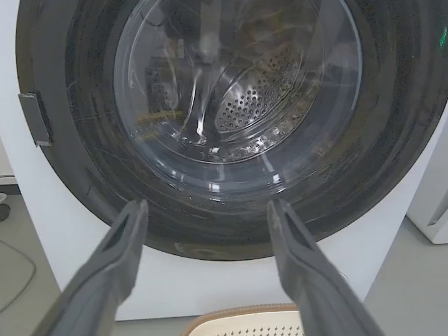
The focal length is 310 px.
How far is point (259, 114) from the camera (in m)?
0.45
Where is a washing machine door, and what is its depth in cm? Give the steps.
Pixel: (398, 98)
Endpoints: (42, 117), (440, 117)
Apparent size = 440 - 42 = 398 px
Real size: about 46.9 cm
Depth = focal length * real size / apparent size = 310 * 46.9 / 398 = 36.5 cm
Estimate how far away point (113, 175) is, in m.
0.41
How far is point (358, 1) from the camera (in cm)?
33.4
